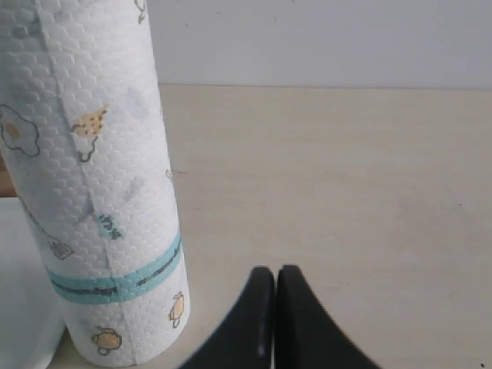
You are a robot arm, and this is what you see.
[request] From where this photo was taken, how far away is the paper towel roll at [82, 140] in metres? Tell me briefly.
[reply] 0.202 m or so.
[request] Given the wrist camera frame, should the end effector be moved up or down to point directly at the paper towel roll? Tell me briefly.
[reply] Up, as the camera sees it.
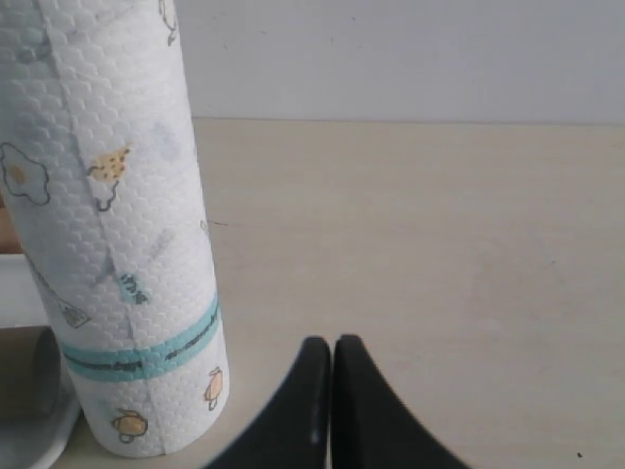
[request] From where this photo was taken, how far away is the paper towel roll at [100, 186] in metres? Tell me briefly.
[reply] 0.202 m or so.
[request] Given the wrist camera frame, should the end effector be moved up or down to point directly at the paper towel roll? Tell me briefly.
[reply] Up, as the camera sees it.
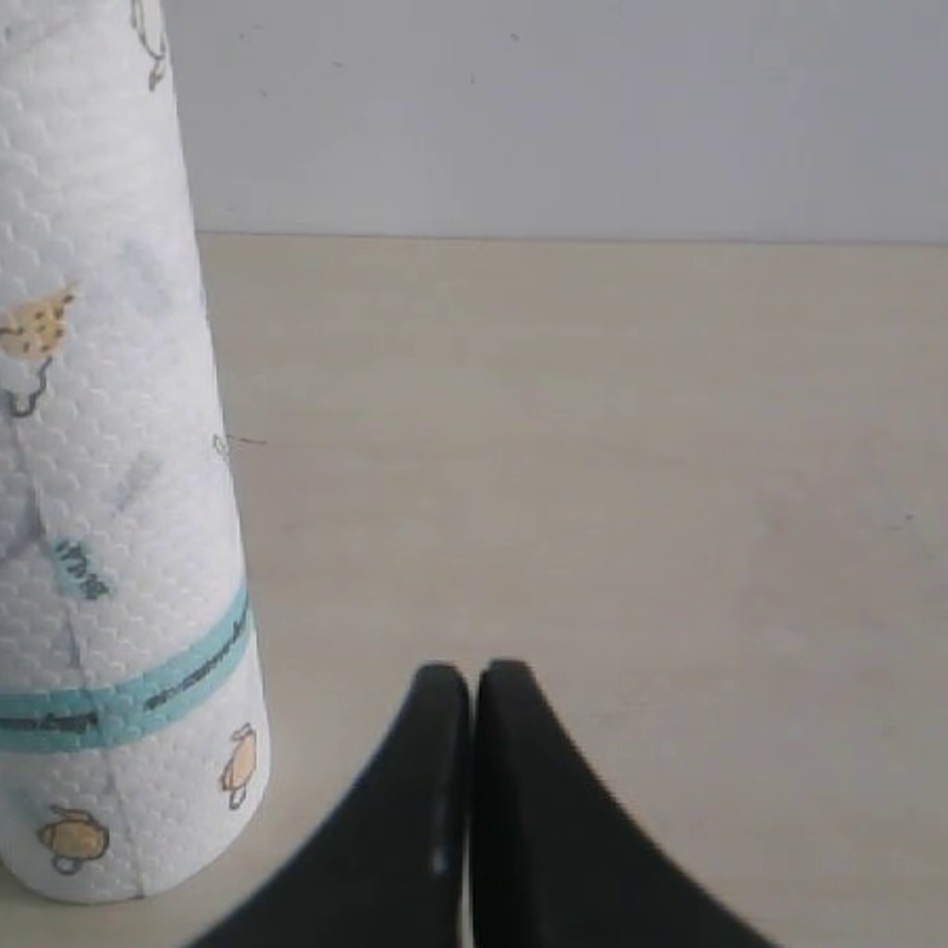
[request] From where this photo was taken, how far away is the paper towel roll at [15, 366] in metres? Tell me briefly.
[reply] 0.202 m or so.
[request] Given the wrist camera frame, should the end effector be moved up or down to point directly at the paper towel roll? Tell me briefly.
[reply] Up, as the camera sees it.
